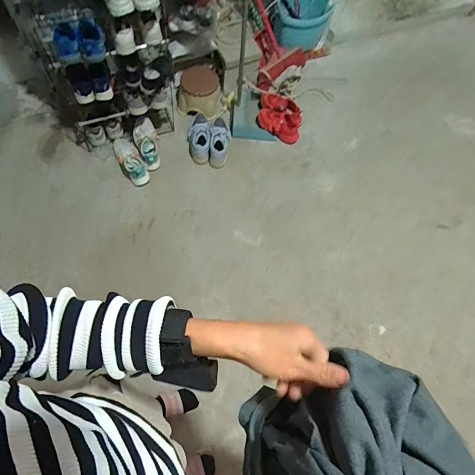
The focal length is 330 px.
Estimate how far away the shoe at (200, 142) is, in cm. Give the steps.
Edges: (200, 114), (196, 164)
Actual size across the view ≈ 24.0 cm
Size in the image = sqrt((200 - 196)^2 + (164 - 114)^2) = 50 px
Distance from the camera = focal length * actual size / size in the image = 330 * 24.0 / 50 = 158.4 cm
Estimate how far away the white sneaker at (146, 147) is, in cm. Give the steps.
Edges: (140, 117), (152, 171)
Actual size across the view ≈ 26.2 cm
Size in the image = sqrt((152 - 140)^2 + (171 - 117)^2) = 55 px
Distance from the camera = focal length * actual size / size in the image = 330 * 26.2 / 55 = 157.2 cm
